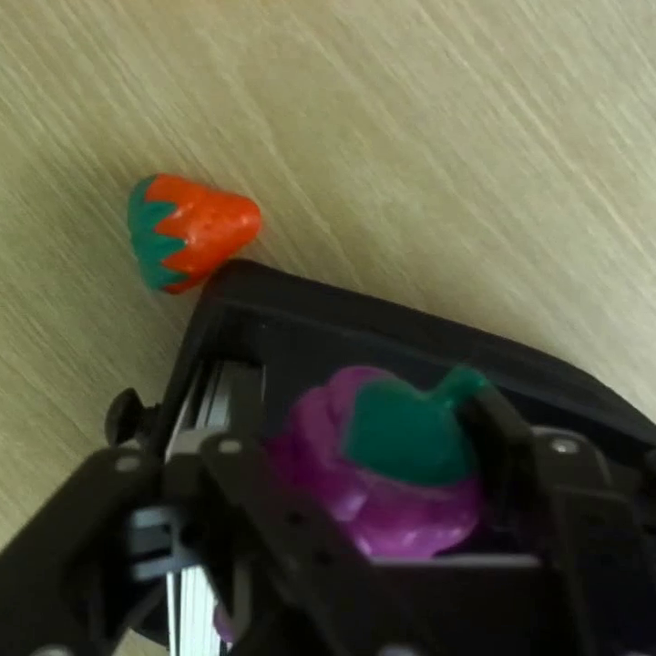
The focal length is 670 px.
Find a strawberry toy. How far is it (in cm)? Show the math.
Pixel: (206, 228)
Edges: (128, 220), (236, 254)
Size in pixels = sqrt((236 - 128)^2 + (254 - 220)^2) = 113 px
Physical size: about 4.1 cm
Depth = focal length * physical size / size in pixels = 670 * 4.1 / 113 = 24.3 cm
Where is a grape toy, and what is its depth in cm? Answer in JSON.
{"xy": [358, 510], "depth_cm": 13.2}
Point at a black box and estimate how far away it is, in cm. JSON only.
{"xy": [430, 324], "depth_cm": 26.1}
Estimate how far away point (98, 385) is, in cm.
30.0
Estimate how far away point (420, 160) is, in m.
0.259
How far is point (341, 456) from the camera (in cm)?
13.7
